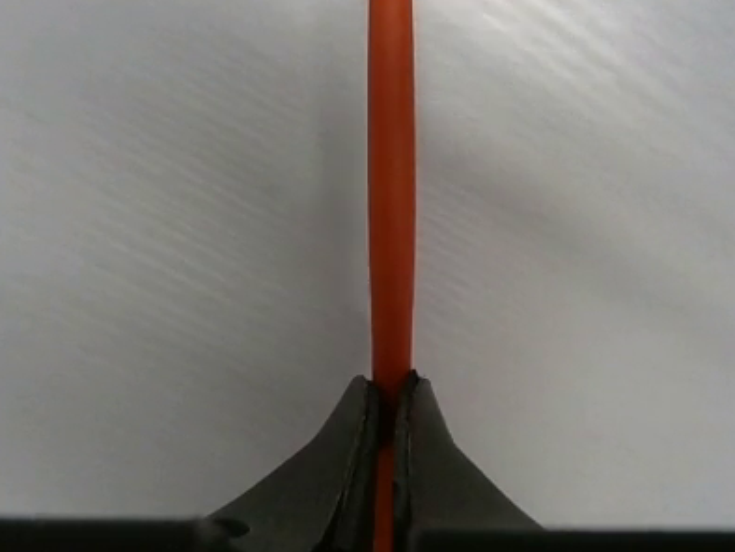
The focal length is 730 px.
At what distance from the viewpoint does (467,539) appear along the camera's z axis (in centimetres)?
3.3

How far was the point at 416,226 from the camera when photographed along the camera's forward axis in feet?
0.59

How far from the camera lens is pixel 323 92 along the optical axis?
0.557ft

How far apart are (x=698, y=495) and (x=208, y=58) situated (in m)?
0.17

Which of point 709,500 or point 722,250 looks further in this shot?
point 709,500

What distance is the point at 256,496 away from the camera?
8.7 cm

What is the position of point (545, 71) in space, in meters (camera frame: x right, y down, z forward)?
(0.041, -0.047, 0.167)

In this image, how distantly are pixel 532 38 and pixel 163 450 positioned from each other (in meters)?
0.14

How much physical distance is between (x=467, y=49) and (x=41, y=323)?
0.12m

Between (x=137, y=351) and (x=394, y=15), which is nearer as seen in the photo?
(x=394, y=15)

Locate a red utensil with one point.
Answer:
[390, 137]

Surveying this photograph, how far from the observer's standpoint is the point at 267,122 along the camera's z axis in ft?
0.56

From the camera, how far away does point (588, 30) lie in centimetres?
16.4

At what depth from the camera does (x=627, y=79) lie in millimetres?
167

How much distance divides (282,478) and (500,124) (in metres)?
0.11

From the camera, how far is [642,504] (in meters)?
0.20

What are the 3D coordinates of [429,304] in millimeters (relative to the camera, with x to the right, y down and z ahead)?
(16, 7, 185)
